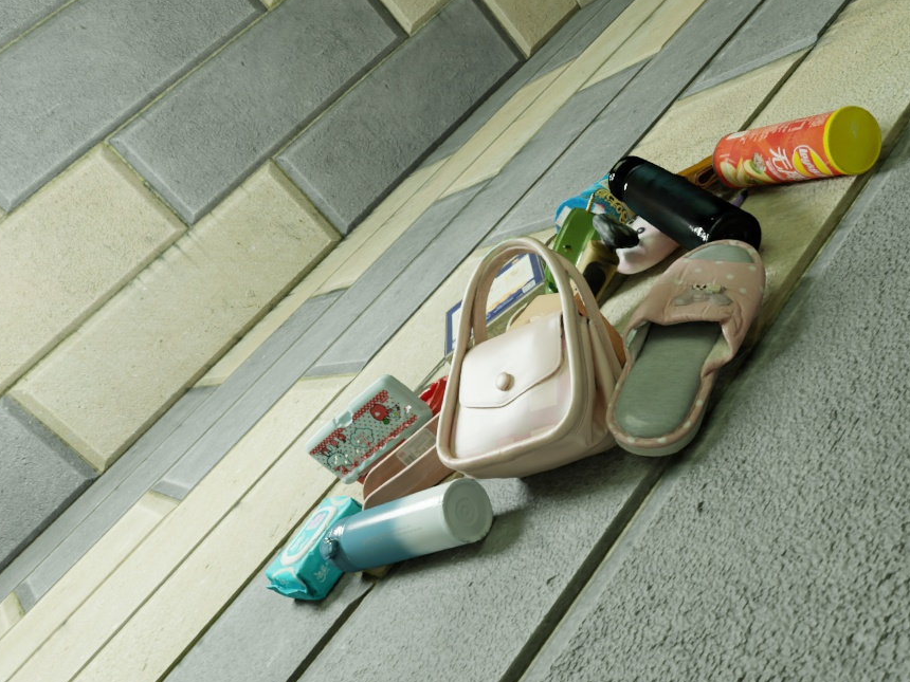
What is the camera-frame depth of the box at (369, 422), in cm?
121.9
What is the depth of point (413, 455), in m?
1.08
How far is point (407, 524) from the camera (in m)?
0.97
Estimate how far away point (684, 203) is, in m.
1.07
